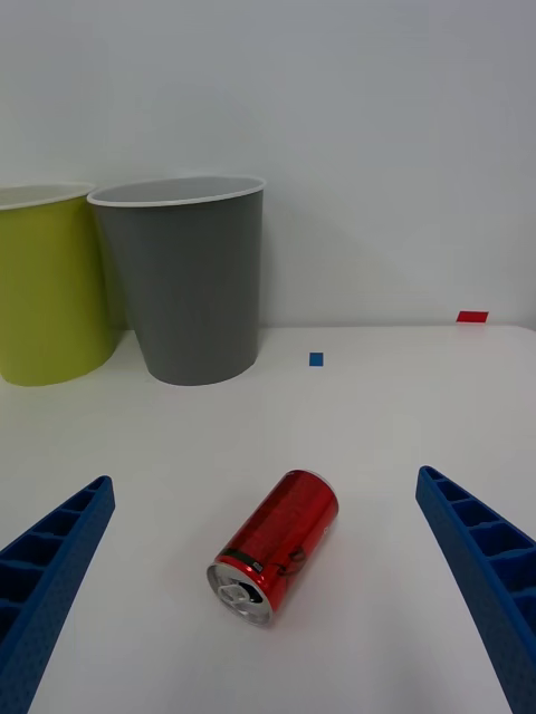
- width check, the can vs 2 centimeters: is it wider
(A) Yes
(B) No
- A
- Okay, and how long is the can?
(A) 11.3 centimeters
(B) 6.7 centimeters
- A
